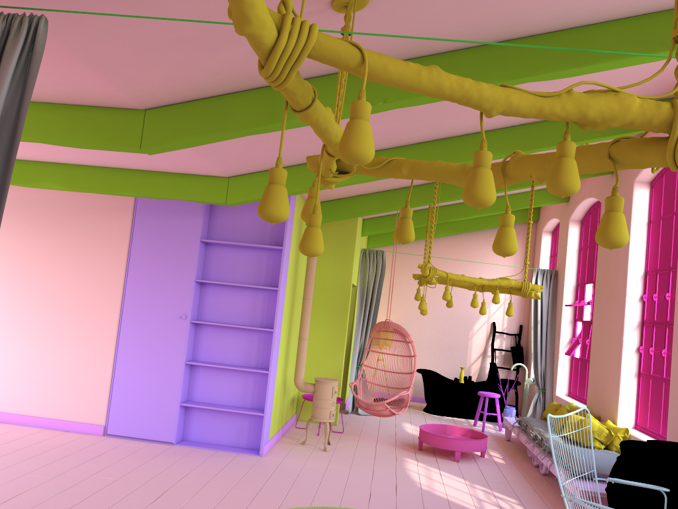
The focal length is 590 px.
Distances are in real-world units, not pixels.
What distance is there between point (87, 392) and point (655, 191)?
6.99 meters

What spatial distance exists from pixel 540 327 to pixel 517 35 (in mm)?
6901

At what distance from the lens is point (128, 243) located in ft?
22.5

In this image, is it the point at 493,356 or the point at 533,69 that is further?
the point at 493,356

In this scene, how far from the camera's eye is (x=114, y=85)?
355 centimetres

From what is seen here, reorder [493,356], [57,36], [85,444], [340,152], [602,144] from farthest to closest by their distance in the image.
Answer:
1. [493,356]
2. [85,444]
3. [57,36]
4. [602,144]
5. [340,152]

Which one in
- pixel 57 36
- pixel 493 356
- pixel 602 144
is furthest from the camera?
pixel 493 356

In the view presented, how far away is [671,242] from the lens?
6.31m

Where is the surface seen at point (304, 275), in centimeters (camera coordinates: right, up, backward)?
(-49, -20, -823)

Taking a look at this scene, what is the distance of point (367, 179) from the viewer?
590 cm

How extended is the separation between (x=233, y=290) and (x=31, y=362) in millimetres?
2487

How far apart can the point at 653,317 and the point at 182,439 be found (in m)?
5.54

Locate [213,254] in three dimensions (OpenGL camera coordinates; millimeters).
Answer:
(-1495, 77, -6998)

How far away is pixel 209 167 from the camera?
5.60 m

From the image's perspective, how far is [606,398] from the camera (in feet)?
23.5

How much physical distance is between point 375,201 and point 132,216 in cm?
308

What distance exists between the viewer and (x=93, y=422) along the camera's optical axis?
673cm

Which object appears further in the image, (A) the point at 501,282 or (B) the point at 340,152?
(A) the point at 501,282

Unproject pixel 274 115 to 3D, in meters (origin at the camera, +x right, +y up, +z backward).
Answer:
(-0.43, 0.96, -3.89)

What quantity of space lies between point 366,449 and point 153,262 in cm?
347

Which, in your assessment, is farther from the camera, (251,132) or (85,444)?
(85,444)

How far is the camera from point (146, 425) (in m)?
6.64

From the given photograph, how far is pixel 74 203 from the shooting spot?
6970 millimetres
